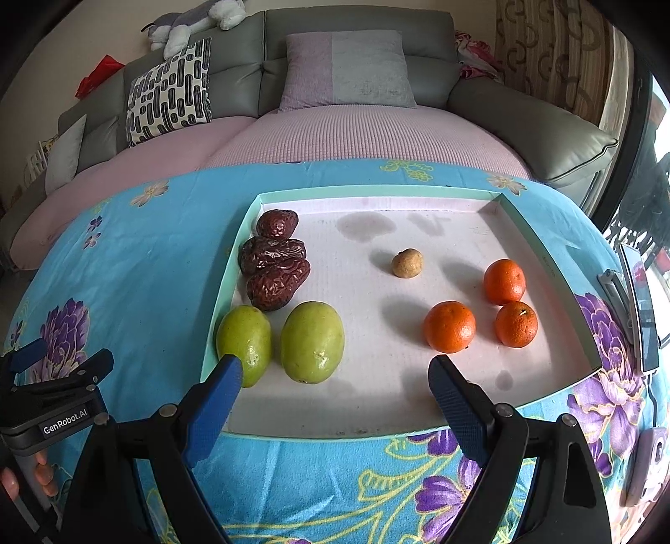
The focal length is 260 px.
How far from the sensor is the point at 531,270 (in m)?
0.203

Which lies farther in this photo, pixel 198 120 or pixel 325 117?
pixel 198 120

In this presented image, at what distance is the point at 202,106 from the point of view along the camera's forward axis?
2.035 feet

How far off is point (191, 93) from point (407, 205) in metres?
0.863

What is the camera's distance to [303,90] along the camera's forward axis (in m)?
0.566

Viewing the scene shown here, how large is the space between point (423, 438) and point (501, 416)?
0.084 metres

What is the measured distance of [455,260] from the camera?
0.709 ft

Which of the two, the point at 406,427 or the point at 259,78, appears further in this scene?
the point at 259,78

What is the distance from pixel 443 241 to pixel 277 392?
200mm

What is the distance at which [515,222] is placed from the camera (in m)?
0.228

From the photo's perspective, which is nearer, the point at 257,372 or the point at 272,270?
the point at 257,372

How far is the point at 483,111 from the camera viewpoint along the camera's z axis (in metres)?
0.523

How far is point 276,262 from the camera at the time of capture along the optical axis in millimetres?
193

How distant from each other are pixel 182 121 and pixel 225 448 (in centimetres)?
93.1

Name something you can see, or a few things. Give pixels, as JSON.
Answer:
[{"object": "stand", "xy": [619, 304]}, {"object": "grey leather sofa", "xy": [356, 17]}]

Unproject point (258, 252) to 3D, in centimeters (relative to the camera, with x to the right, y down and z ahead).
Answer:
(-5.7, -2.7, 19.0)

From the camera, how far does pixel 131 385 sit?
0.489ft

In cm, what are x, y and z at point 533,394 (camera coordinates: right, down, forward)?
(14.7, 7.8, 13.4)
